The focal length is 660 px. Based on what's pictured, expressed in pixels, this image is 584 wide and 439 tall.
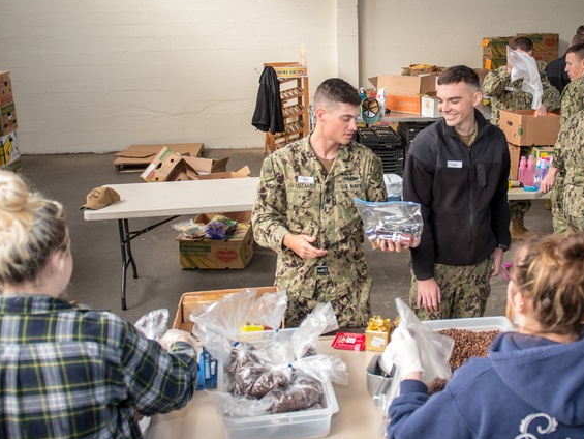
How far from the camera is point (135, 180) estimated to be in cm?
763

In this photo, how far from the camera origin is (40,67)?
8.62 m

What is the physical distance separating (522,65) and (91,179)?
16.2ft

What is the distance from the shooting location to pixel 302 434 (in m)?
1.92

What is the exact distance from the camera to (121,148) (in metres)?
8.94

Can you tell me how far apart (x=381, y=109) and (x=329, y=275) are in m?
3.88

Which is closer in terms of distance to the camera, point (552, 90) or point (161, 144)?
point (552, 90)

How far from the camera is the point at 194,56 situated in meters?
8.57

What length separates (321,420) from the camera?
191cm

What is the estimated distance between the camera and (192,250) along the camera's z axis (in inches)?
211

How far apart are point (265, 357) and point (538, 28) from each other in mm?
7802

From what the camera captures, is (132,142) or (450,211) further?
(132,142)

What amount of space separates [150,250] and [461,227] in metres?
3.61

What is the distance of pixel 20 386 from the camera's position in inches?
57.6

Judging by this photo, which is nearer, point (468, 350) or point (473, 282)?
point (468, 350)

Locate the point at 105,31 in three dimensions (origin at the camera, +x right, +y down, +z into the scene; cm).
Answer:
(-231, -237, 848)

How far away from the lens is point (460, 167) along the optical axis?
109 inches

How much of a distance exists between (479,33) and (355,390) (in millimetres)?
7405

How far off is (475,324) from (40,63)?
7643mm

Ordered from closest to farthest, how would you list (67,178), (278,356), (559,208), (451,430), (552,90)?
1. (451,430)
2. (278,356)
3. (559,208)
4. (552,90)
5. (67,178)

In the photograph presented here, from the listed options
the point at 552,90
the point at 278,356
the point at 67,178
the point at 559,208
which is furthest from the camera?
the point at 67,178

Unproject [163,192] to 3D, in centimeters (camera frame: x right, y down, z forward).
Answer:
(-92, -21, 496)

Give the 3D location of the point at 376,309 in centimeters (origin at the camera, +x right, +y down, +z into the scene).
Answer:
(58, 61, 451)
